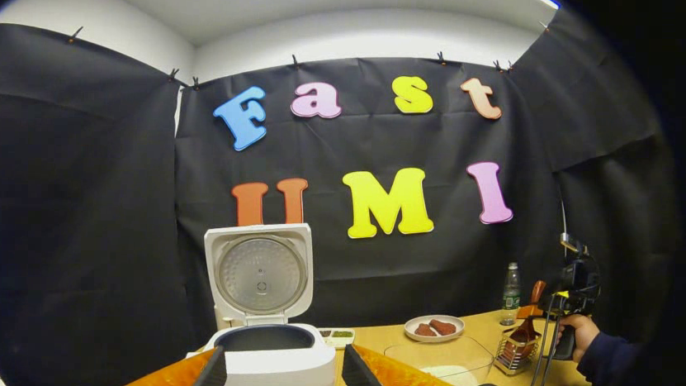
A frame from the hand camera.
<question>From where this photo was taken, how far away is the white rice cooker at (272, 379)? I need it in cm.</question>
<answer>25.0 cm.</answer>
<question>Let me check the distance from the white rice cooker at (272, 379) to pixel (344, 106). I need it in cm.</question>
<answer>121.3 cm.</answer>
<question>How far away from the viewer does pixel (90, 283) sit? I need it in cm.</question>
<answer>51.5 cm.</answer>
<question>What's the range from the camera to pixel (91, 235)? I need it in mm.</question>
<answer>572 mm.</answer>
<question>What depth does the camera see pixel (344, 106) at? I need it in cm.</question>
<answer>120.4 cm.</answer>
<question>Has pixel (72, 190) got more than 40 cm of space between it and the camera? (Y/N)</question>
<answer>Y.</answer>
